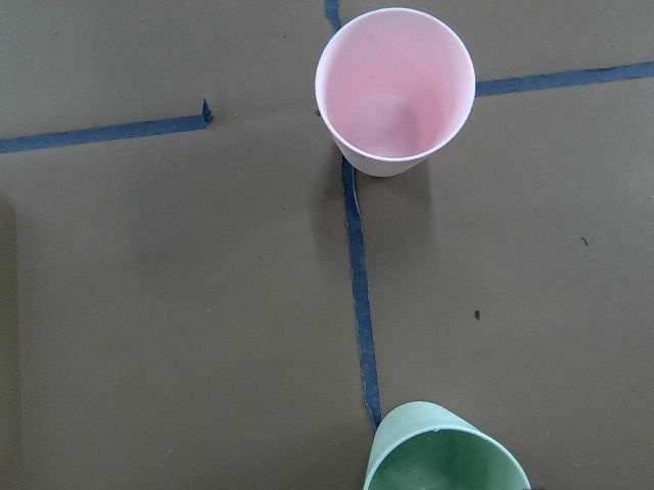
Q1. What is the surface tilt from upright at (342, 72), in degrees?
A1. 8°

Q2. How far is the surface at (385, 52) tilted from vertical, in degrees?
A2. 7°

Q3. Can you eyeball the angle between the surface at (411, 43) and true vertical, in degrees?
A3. 7°

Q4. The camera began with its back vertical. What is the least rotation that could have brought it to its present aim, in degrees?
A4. 85°

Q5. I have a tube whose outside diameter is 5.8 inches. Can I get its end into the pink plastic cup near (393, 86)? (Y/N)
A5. N

